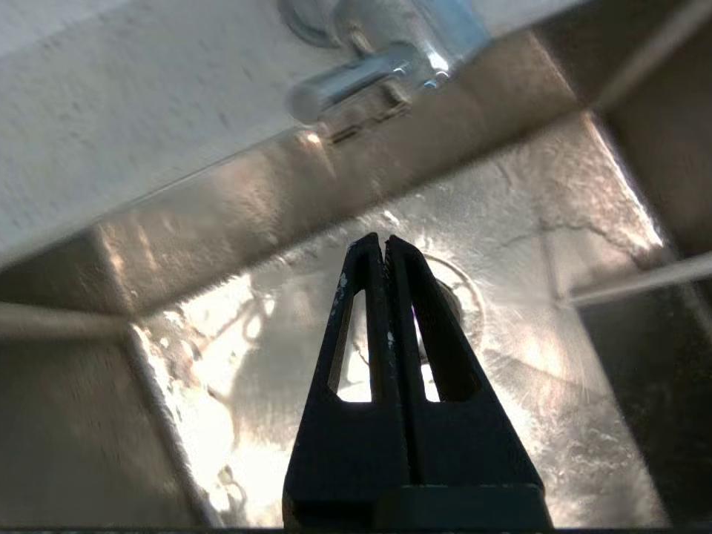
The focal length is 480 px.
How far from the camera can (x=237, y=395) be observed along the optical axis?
42.9 centimetres

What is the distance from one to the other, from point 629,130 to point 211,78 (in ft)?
1.222

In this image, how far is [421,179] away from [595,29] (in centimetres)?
17.2

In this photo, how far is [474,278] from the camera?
441 mm

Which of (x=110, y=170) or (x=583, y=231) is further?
(x=583, y=231)

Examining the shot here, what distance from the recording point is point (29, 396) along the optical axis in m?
0.289

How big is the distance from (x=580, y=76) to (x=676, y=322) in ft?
0.799

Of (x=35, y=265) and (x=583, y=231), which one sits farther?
(x=583, y=231)

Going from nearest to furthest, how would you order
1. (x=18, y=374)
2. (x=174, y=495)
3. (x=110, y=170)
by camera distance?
(x=110, y=170) < (x=18, y=374) < (x=174, y=495)

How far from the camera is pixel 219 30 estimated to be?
234 mm

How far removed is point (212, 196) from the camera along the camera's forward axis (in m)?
0.265

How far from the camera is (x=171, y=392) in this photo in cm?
42.6

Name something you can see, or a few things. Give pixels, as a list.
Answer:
- small side lever (348,78)

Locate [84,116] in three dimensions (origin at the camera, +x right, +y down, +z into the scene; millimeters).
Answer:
(-129, -71, 225)

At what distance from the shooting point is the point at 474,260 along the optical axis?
0.442m

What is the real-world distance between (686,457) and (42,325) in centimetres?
53.0

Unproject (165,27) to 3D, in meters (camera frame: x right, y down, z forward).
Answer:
(-0.092, -0.116, 0.232)

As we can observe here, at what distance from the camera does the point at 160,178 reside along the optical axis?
227 mm
